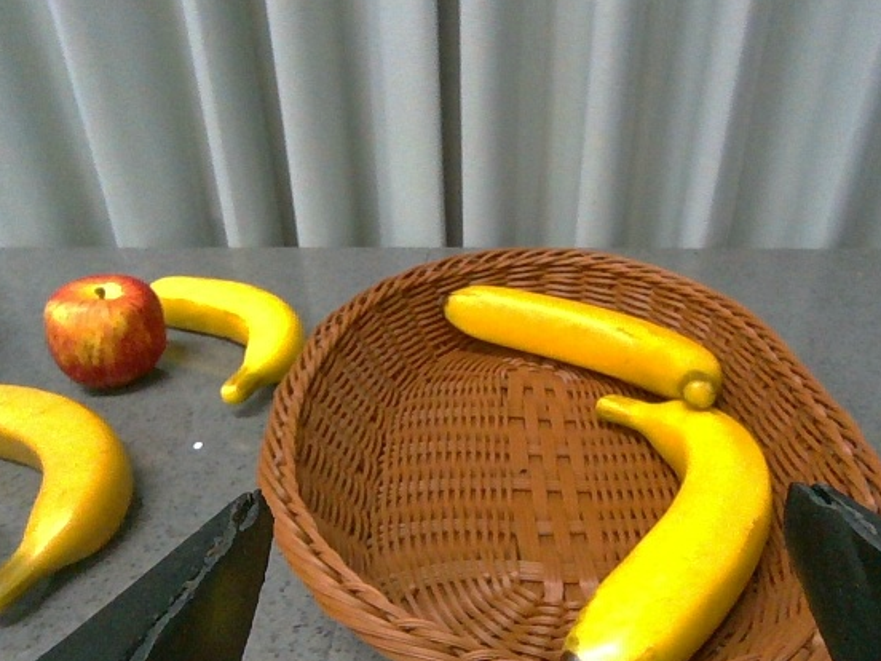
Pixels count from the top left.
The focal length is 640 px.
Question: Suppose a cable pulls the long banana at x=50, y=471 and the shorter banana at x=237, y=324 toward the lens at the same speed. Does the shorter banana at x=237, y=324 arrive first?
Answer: no

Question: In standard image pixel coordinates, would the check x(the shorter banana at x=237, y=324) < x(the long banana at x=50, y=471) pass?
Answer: no

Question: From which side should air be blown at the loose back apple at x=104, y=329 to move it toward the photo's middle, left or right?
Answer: left

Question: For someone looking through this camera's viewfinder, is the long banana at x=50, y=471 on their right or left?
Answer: left

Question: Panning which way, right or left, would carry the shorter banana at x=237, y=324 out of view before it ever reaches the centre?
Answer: right

